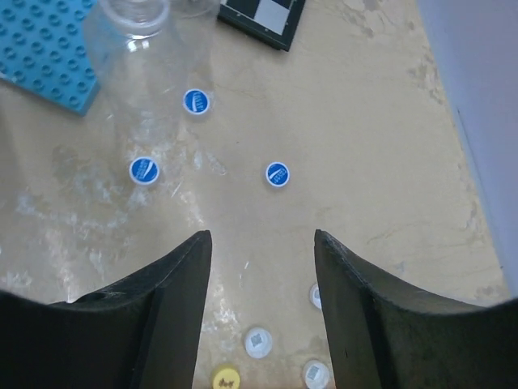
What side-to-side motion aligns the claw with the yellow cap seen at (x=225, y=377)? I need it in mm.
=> 41 mm to the left.
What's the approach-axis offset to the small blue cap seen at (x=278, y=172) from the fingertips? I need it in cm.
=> About 18.2 cm.
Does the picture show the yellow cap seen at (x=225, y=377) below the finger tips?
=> Yes.
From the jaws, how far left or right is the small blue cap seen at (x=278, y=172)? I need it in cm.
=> 1.6 cm to the right.
